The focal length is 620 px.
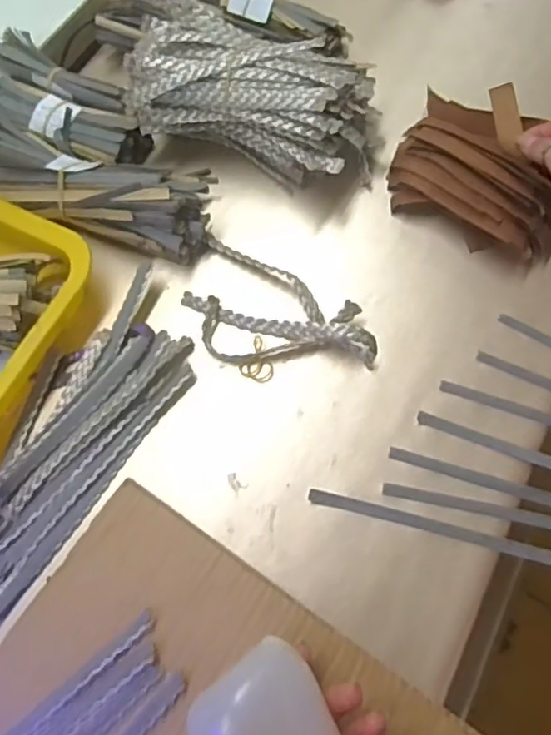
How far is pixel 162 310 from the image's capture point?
488 mm

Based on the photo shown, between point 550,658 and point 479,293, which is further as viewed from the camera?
point 550,658

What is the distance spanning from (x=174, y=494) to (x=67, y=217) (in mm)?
237

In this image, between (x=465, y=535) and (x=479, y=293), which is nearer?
(x=465, y=535)

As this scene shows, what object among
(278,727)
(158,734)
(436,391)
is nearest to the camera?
(278,727)

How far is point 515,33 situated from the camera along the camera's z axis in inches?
21.77

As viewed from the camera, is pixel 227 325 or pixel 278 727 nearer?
pixel 278 727

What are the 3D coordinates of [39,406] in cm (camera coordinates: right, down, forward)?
(-17.6, 2.7, 47.3)

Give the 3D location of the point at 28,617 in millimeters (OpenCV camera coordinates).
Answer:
(-160, 159, 427)

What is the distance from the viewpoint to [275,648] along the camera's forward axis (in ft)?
1.15

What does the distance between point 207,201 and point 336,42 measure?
0.20m

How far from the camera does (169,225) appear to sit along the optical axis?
0.47m

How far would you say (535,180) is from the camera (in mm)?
465

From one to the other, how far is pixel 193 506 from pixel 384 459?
0.444 feet

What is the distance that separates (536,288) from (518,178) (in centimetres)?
8.8

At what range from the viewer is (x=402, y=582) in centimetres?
41.3

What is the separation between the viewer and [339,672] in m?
0.39

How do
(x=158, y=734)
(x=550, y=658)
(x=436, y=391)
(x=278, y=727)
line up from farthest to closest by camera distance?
1. (x=550, y=658)
2. (x=436, y=391)
3. (x=158, y=734)
4. (x=278, y=727)

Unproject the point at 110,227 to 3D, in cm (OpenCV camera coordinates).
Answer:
(-13.4, -11.5, 49.3)

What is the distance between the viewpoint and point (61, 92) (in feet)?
1.75

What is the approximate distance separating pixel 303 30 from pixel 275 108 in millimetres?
139

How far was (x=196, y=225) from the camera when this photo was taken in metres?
0.48

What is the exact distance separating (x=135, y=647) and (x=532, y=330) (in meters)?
0.34
